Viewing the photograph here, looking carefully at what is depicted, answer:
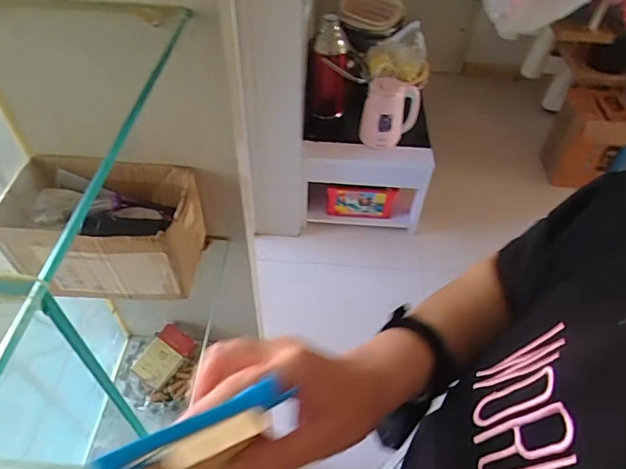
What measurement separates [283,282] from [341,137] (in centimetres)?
57.9

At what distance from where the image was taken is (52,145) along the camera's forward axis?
1.574ft

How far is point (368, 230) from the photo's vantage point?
178.1 cm

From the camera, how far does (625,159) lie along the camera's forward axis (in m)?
1.809

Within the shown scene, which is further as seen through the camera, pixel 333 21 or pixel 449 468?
pixel 333 21

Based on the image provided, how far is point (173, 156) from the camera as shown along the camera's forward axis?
48.8 centimetres

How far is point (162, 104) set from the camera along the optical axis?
1.447ft

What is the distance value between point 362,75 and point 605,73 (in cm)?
113.1

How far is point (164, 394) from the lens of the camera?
0.683m

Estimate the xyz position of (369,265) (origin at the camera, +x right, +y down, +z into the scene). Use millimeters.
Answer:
(214, 115, 1733)

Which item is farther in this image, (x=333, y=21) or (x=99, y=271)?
(x=333, y=21)

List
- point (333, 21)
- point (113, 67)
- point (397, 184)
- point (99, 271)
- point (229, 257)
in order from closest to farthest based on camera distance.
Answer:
point (113, 67)
point (99, 271)
point (229, 257)
point (333, 21)
point (397, 184)

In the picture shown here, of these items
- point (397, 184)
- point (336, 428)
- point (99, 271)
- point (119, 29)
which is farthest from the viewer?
point (397, 184)

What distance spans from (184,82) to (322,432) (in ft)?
1.056

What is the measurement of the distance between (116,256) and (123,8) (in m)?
0.220

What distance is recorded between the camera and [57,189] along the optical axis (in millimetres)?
499

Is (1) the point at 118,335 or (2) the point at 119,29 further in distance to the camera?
(1) the point at 118,335

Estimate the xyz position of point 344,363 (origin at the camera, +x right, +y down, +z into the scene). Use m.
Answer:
(0.023, 0.093, 0.331)

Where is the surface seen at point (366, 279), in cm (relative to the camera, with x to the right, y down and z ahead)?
(20.7, 17.3, 176.8)

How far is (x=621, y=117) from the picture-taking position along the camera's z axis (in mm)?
1798

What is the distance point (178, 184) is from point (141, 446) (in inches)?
12.22

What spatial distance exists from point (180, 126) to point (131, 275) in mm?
160

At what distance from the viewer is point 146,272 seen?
0.469m
